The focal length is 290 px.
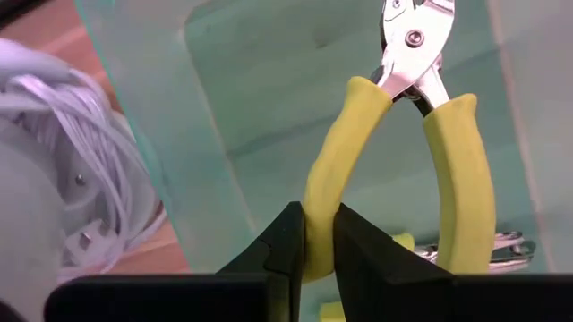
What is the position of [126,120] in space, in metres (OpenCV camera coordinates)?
(-0.111, -0.030, 0.197)

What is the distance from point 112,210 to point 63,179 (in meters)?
0.032

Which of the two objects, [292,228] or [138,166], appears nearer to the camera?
[292,228]

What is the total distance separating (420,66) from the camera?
98 mm

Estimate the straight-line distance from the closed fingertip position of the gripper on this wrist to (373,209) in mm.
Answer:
84

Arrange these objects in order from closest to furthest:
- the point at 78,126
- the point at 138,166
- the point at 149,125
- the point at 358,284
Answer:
the point at 358,284 → the point at 78,126 → the point at 138,166 → the point at 149,125

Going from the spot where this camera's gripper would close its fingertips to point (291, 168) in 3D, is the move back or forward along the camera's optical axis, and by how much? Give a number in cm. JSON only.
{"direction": "forward", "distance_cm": 7.5}

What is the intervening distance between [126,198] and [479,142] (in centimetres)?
18.2

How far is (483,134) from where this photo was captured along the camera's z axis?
0.528 feet

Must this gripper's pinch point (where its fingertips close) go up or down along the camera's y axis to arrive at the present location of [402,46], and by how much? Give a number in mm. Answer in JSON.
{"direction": "up", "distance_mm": 60}

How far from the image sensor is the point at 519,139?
0.519 ft

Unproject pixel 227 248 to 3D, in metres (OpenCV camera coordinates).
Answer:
(-0.043, 0.060, 0.205)

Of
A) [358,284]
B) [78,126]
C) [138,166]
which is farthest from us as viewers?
[138,166]

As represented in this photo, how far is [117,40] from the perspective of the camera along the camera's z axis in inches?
7.41

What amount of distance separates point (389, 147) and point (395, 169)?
14 millimetres

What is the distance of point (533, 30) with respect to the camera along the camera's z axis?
147mm

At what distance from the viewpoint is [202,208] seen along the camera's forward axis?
20.3 cm

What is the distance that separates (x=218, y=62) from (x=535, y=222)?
211 mm

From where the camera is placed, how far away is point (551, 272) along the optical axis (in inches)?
6.69

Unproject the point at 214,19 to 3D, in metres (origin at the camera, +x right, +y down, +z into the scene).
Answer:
(-0.045, -0.087, 0.174)

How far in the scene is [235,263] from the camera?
0.206 ft

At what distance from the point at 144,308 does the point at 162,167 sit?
0.180 m

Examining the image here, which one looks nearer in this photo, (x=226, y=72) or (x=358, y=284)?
(x=358, y=284)

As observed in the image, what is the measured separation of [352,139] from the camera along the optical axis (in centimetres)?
9.7

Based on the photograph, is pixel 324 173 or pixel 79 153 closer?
pixel 324 173

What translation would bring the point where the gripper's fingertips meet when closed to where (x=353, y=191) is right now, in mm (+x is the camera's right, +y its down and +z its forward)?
(30, -1, 72)

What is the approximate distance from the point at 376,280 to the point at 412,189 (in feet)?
0.416
